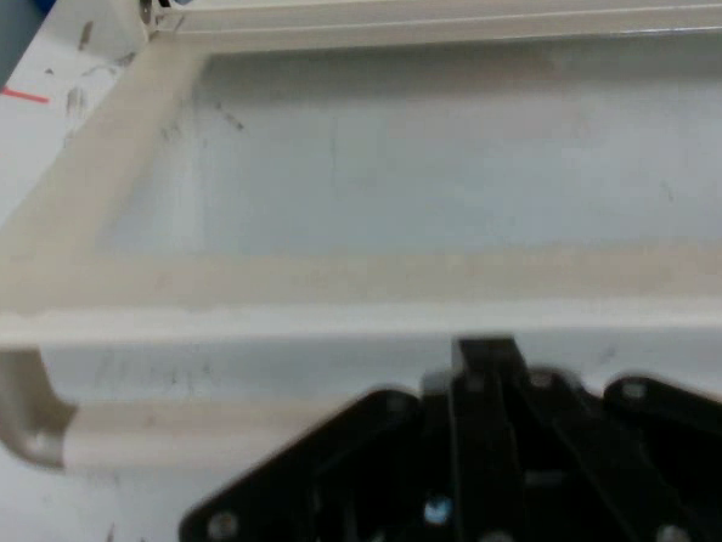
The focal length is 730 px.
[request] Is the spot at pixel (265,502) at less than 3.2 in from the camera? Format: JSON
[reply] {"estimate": false}
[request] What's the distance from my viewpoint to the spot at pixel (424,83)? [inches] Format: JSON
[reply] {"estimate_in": 16.8}
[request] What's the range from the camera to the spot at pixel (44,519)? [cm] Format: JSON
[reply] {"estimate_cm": 33.9}
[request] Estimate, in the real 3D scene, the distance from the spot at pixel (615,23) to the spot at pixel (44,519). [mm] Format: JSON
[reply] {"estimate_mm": 378}
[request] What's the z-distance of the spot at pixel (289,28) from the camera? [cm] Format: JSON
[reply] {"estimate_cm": 40.0}
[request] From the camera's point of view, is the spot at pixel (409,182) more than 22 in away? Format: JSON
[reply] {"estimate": false}
